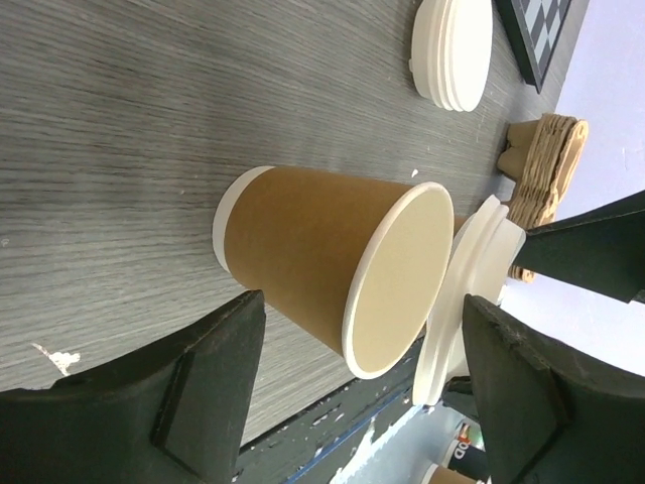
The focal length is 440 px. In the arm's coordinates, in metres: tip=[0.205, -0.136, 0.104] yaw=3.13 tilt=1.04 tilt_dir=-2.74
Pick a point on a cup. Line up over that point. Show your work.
Cup: pixel (332, 239)
Where the gripper would land: (345, 290)
Error right in the picture ~ 0.012 m (as if seen from straight overhead; perspective puts the point's pixel left of the landing spot)
Error up in the picture ~ 0.010 m
Picture right, in the arm's axes = (cos(yaw), sin(yaw)) = (cos(3.13), sin(3.13)) = (-1.000, 0.012)
Picture up, in the arm's axes = (-sin(yaw), cos(yaw)) = (-0.012, -1.000)
Move = error right * picture right + error up * picture up = 0.012 * (-1.000, 0.012) + 0.010 * (-0.012, -1.000) = (-0.012, -0.010) m
New position = tip + move = (0.205, -0.136) + (-0.012, -0.010) = (0.193, -0.146) m
Distance to move = sqrt((-0.012)**2 + (-0.010)**2) = 0.016 m
Already lined up (within 0.02 m)? 0.016 < 0.02, so yes
